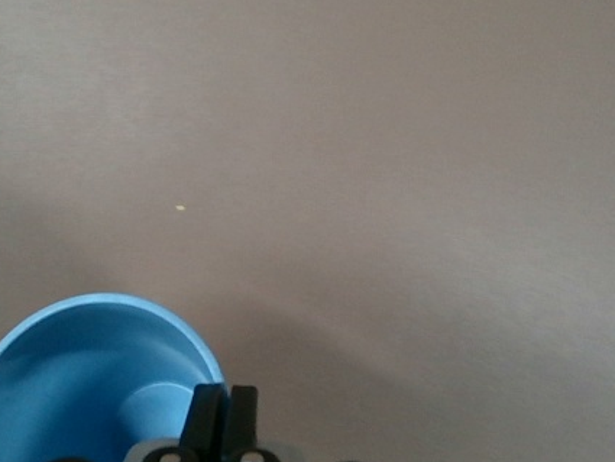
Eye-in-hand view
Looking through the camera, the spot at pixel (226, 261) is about 30.9 cm away.
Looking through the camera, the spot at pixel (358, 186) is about 31.4 cm away.
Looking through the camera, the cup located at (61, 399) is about 18.6 cm away.
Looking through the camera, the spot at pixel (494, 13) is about 31.4 cm away.
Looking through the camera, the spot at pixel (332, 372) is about 32.2 cm away.
